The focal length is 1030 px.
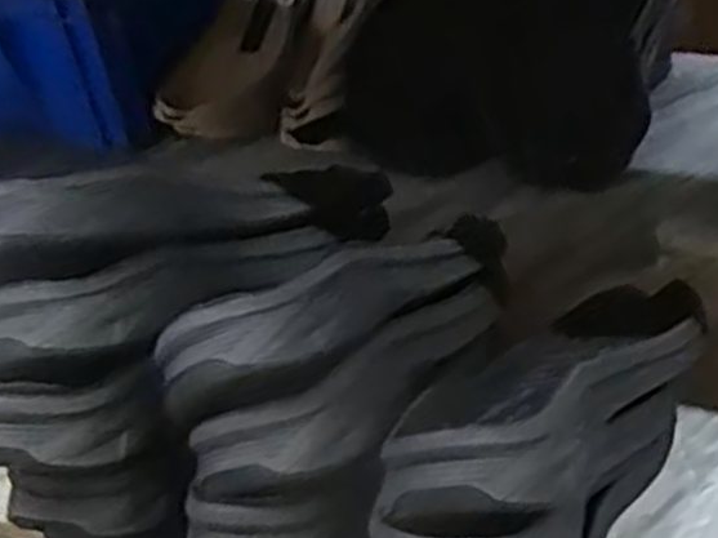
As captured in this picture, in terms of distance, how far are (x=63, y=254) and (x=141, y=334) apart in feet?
0.179

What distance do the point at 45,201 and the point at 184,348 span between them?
112mm

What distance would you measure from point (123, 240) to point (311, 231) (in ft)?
0.476

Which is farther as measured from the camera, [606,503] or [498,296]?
[498,296]

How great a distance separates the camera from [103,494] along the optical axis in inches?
22.25

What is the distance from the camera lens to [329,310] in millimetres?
510

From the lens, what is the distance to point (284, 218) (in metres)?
0.649

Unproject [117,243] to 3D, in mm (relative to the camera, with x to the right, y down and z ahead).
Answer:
(-123, -13, 548)

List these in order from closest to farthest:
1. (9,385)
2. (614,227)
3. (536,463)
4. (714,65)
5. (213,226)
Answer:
(536,463), (9,385), (213,226), (614,227), (714,65)

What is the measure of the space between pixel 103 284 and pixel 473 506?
0.760 feet

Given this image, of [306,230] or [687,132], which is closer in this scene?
[306,230]

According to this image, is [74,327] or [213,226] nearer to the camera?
[74,327]

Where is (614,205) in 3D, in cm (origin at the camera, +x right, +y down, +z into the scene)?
(22.6, -5.6, 89.8)

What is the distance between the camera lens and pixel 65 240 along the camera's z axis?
0.528 meters

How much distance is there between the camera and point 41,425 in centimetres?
52.8

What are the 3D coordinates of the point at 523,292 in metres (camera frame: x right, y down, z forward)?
(0.129, 0.018, 0.797)

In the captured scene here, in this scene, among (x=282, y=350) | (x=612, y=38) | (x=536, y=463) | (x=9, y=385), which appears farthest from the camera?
(x=612, y=38)

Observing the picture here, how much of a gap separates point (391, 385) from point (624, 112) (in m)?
0.508

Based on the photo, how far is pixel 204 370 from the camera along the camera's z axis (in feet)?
1.588

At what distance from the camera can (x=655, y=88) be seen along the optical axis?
105.5cm

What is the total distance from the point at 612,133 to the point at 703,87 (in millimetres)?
167

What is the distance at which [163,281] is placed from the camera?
56.6 centimetres

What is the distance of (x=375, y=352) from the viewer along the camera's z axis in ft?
1.775
